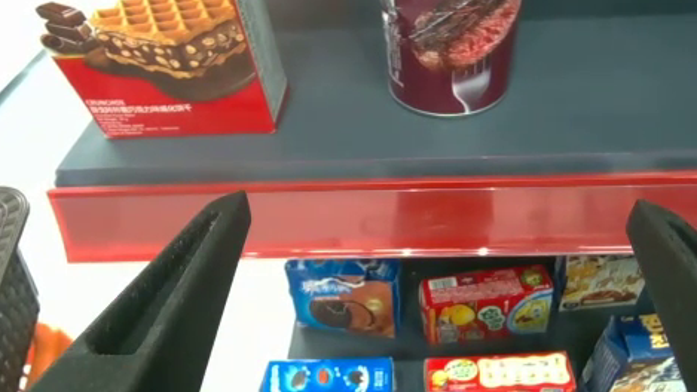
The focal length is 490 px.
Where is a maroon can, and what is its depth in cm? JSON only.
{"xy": [451, 5], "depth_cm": 21.0}
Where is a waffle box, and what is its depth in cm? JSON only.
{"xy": [156, 36], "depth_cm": 21.6}
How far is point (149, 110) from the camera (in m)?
0.25
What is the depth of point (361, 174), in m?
0.24
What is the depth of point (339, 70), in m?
0.29
